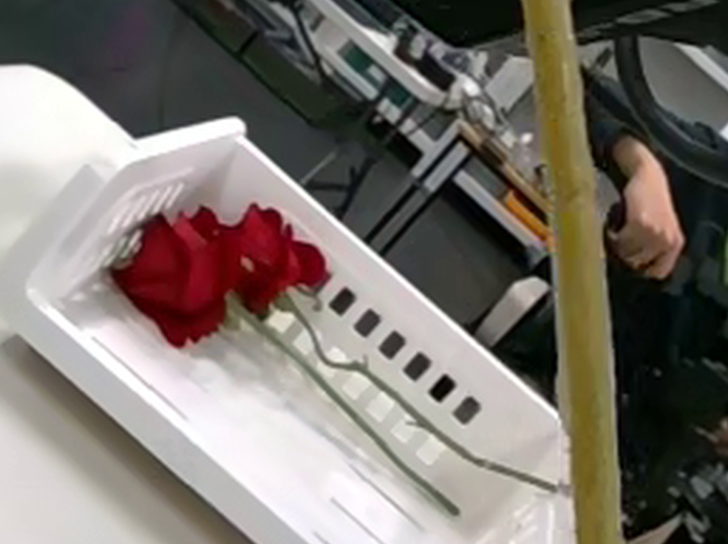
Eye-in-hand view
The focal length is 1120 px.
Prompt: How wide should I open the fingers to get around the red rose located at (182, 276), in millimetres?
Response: I'd estimate 77 mm.

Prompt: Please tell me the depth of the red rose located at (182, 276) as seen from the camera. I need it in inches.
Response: 28.7 in, roughly.

